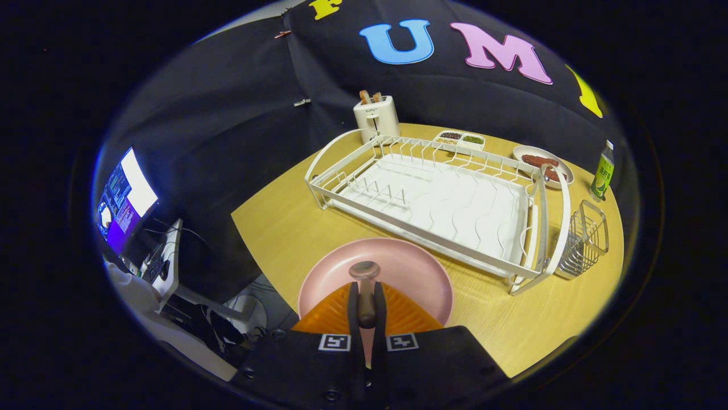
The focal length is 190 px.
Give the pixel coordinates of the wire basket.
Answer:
(586, 239)

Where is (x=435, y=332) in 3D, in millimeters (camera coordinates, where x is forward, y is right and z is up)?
(64, 30, -63)

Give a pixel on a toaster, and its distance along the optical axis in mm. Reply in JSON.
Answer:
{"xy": [376, 117], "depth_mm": 459}

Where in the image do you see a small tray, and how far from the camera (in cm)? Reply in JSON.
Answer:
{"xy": [459, 139], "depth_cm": 50.0}

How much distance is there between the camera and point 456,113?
57.4 cm

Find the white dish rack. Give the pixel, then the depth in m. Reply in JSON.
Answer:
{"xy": [432, 199], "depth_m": 0.329}

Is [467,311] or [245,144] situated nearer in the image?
[467,311]

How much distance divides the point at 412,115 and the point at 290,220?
695 mm

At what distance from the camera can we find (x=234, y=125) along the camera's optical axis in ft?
2.048

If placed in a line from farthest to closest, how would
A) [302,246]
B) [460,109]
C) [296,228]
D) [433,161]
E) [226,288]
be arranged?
[226,288]
[460,109]
[433,161]
[296,228]
[302,246]

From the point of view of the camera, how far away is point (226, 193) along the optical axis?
0.750 metres

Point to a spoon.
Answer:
(364,285)

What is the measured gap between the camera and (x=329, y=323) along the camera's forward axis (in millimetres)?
82

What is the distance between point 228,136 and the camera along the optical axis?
63.4 centimetres

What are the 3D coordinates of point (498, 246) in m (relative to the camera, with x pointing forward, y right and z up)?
(0.224, 0.191, -0.058)

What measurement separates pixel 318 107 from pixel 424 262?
102.8 centimetres

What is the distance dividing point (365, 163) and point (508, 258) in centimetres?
38.7

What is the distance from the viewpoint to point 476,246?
23.6cm

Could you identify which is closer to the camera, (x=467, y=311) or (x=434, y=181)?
(x=467, y=311)

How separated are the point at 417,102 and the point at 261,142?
766mm

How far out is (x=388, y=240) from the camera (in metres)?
0.251

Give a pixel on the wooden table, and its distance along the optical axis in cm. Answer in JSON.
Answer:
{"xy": [273, 228], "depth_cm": 37.9}

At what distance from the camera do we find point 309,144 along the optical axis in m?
0.949
